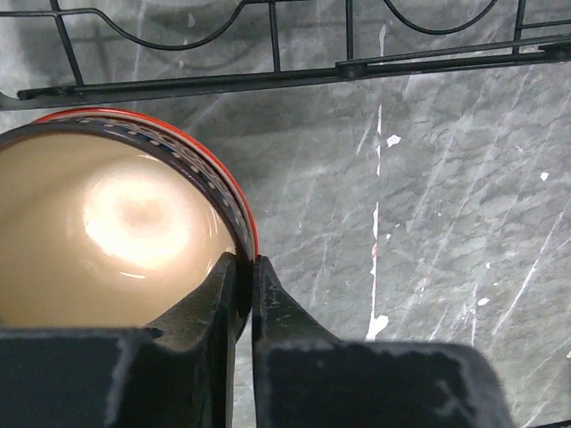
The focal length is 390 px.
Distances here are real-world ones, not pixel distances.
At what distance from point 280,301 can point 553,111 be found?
0.240 m

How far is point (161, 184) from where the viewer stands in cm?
15.4

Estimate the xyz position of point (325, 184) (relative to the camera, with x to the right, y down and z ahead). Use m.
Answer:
(0.023, -0.018, 0.229)

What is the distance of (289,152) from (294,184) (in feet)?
0.063

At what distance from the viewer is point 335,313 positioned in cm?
25.9

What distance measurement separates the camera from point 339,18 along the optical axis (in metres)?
0.202

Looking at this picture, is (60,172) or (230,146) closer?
(60,172)

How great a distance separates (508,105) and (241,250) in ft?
0.652

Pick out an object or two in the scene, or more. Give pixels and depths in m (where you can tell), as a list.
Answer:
- veined grey marble-look table (468, 205): 0.254 m
- round ceramic bowl (94, 231): 0.159 m
- black wire dish rack (271, 79)

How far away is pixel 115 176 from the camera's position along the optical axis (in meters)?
0.151

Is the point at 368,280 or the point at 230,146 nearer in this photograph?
the point at 230,146

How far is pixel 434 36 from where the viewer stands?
0.215 metres

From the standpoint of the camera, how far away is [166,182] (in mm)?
154

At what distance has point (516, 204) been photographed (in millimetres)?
262

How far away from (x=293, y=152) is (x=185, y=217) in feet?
0.273

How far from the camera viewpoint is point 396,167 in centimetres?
23.5

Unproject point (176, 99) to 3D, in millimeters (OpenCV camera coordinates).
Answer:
(-57, -60, 197)

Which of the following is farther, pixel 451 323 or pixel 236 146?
pixel 451 323
